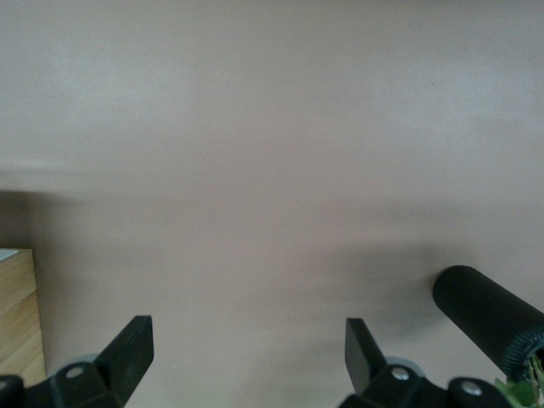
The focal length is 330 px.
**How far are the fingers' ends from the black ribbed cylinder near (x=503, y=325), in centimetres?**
Roughly 42.2 cm.

